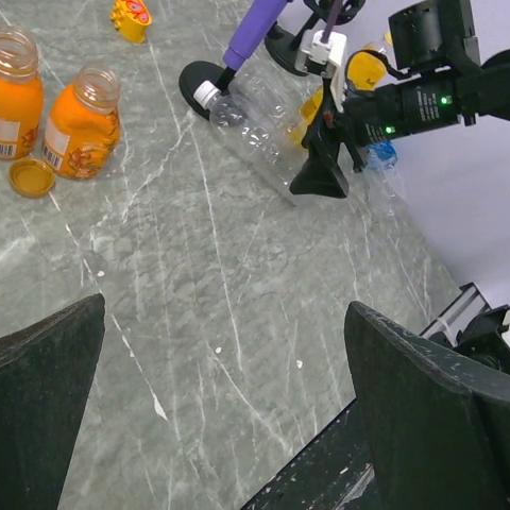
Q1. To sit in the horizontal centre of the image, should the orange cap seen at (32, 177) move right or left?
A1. Right.

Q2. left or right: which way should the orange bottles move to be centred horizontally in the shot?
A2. Right.

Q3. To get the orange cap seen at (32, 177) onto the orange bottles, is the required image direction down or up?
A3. Up.

